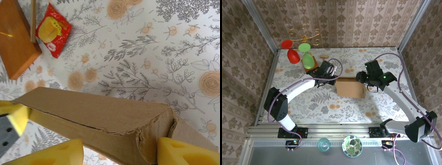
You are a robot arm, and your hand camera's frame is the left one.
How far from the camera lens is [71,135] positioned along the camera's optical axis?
145 mm

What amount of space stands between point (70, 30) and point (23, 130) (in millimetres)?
241

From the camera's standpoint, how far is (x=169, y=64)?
0.271 meters

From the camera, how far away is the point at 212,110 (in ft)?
0.786

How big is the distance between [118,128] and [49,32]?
1.137 ft

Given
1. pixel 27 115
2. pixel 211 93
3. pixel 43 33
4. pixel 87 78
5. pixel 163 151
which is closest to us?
pixel 163 151

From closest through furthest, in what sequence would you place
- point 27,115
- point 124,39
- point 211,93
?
1. point 27,115
2. point 211,93
3. point 124,39

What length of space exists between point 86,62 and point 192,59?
20.3cm

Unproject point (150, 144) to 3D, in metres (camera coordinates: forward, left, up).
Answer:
(0.091, -0.023, -0.034)

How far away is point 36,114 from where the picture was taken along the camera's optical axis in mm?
205

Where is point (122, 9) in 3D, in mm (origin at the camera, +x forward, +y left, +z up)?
(316, -25, 140)

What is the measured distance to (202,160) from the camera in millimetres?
69

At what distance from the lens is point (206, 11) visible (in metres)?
0.248

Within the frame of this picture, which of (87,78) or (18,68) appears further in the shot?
(18,68)

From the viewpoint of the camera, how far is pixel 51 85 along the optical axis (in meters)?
0.396

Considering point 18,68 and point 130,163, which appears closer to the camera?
point 130,163

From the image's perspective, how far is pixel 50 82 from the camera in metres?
0.397

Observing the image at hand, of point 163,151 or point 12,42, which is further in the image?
point 12,42

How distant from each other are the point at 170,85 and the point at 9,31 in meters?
0.431

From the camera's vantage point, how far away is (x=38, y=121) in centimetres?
20.5

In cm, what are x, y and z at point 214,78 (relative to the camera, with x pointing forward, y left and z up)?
(24.0, -15.7, 0.6)

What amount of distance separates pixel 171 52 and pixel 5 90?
0.459 m

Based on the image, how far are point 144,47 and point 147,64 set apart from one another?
0.102ft
